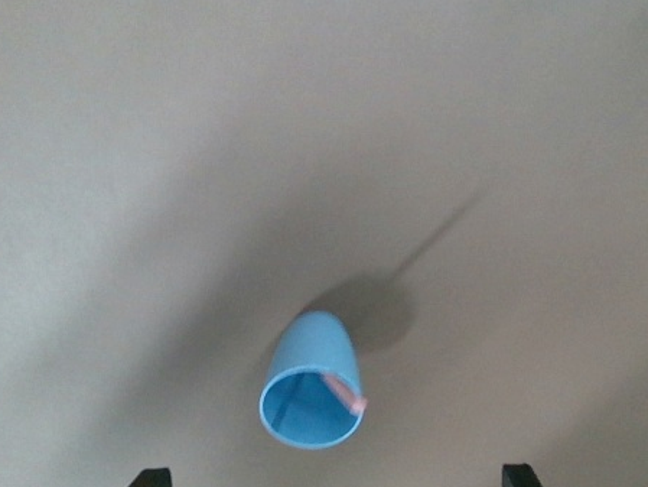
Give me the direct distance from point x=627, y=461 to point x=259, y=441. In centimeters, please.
38.9 centimeters

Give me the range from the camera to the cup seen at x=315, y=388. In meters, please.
0.476 meters

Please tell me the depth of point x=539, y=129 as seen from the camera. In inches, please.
17.0 inches

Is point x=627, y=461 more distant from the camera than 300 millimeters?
yes

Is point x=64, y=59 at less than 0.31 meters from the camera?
no

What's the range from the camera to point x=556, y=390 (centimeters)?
53.0 centimeters

